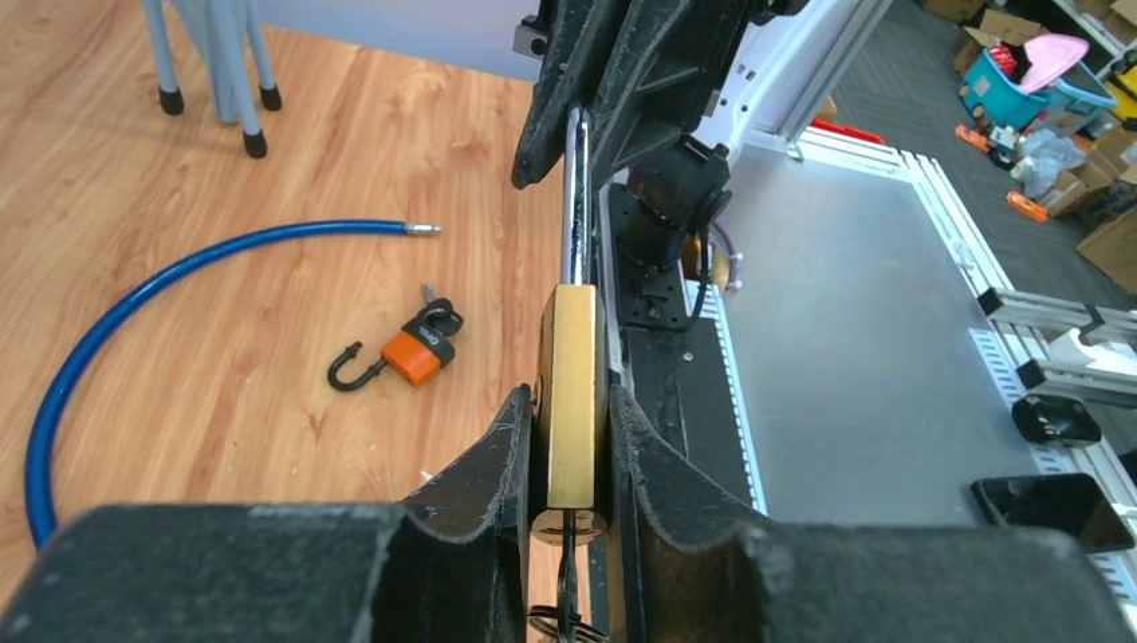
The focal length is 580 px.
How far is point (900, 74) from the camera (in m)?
3.371
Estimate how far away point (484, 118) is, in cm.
68.6
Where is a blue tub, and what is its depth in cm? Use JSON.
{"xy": [992, 97], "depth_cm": 316.2}
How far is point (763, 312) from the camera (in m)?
0.621
